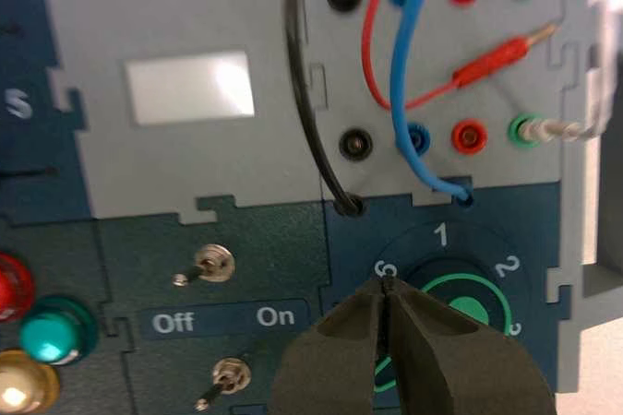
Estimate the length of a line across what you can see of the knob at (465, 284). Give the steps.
Physical size ≈ 3.8 cm
Edge pixels: (424, 261), (509, 309)
Apparent size = √((509 - 424)² + (309 - 261)²) = 98 px
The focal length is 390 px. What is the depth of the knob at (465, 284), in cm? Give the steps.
Depth = focal length · physical size / apparent size = 390 · 3.8 / 98 = 15.1 cm
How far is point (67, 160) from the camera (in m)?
0.163
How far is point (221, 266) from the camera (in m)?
0.170
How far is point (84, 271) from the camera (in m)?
0.172
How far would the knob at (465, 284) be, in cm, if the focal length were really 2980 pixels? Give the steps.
Depth = focal length · physical size / apparent size = 2980 · 3.8 / 98 = 115.6 cm
